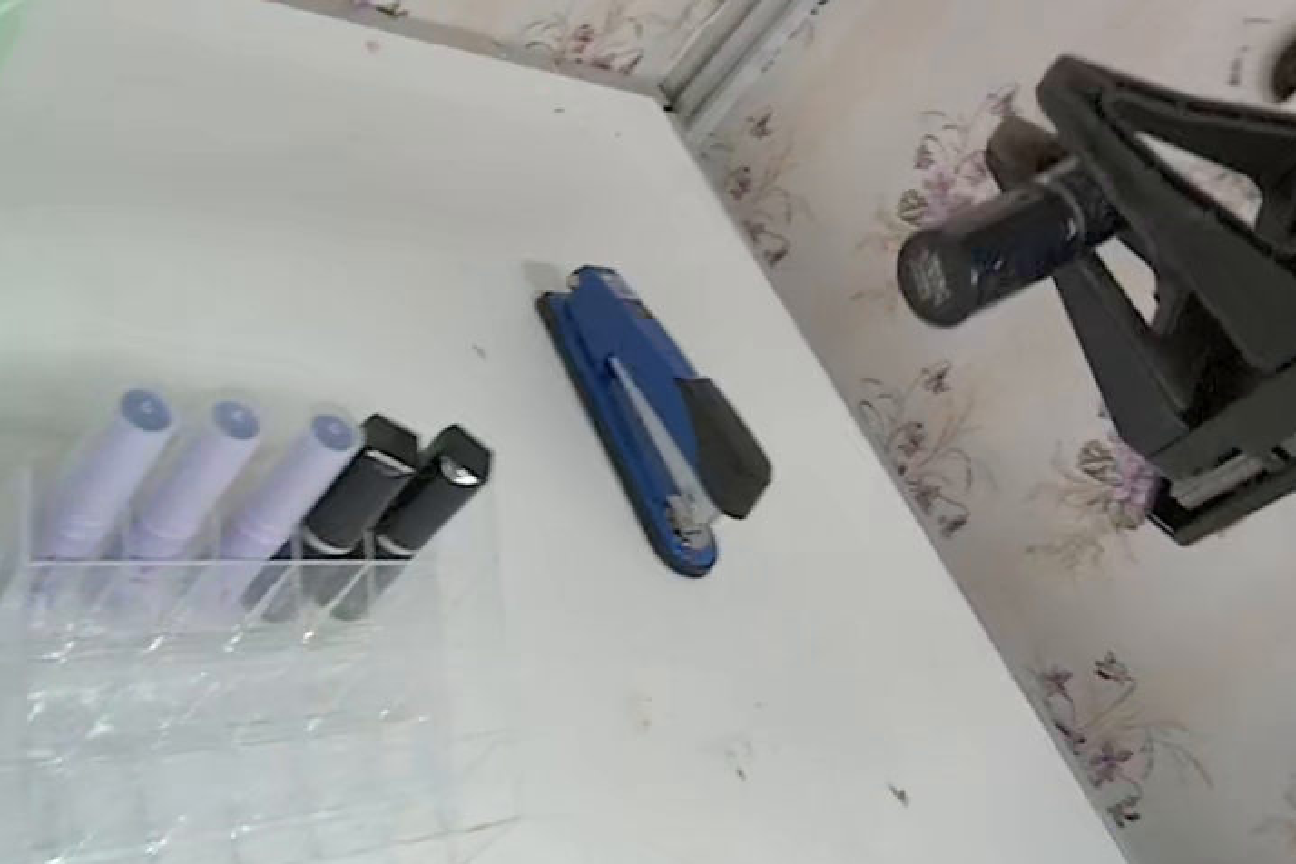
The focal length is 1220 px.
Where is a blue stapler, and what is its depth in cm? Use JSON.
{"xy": [650, 447], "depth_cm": 59.4}
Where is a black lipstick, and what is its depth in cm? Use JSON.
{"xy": [999, 247], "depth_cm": 27.7}
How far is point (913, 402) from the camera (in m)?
0.887
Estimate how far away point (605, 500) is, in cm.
57.2
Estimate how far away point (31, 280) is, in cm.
43.1
